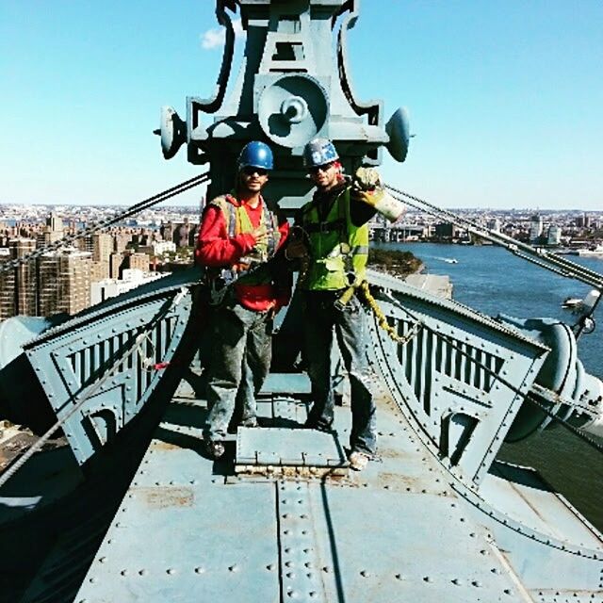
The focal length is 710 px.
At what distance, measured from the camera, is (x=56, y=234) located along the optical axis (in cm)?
7075

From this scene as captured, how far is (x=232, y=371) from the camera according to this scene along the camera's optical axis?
13.2 ft

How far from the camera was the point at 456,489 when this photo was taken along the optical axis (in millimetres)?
4398

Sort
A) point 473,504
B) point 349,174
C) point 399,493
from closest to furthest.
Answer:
1. point 399,493
2. point 473,504
3. point 349,174

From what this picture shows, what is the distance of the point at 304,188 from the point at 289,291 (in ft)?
3.70

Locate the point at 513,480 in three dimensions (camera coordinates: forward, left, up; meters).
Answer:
(7.19, -2.16, -1.82)

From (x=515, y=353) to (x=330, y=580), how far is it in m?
2.90

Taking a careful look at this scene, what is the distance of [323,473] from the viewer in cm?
356

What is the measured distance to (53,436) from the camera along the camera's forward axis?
4719 millimetres

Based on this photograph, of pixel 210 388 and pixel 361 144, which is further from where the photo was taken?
pixel 361 144

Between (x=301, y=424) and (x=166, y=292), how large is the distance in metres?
1.35

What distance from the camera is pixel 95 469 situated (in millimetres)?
4996

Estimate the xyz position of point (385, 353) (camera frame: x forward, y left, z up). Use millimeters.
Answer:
(5105, -608, -377)

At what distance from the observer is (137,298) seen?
4.90 m

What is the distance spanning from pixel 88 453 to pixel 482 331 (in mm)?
2911

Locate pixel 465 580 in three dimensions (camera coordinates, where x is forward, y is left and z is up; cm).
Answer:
(269, -62, -106)

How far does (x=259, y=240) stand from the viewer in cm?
406

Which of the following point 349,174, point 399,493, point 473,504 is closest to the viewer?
point 399,493

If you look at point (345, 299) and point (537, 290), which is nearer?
point (345, 299)

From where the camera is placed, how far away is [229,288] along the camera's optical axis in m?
4.07

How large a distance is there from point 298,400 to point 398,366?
2.61 ft

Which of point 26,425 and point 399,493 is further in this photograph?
point 26,425

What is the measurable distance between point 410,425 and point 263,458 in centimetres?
145
